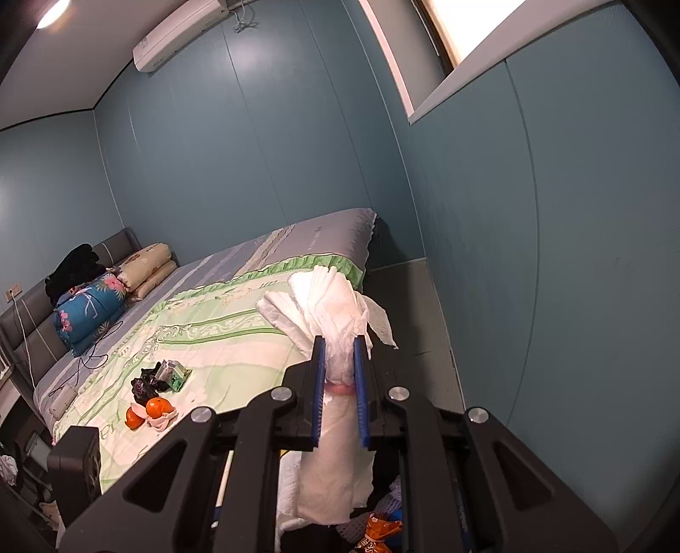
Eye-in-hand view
Input: How far does the camera sit from pixel (161, 291) (inches)? Digits only.
Output: 61.6
Input: Using depth, how far is pixel (335, 407) from pixel (228, 162) (inches)? Digits only.
Output: 76.6
Input: What distance separates pixel (335, 407) from the camera (inches)? Digits only.
Output: 4.2
Input: Checking: how far is pixel (466, 406) from my camera right now (inches)? Digits only.
Output: 27.7
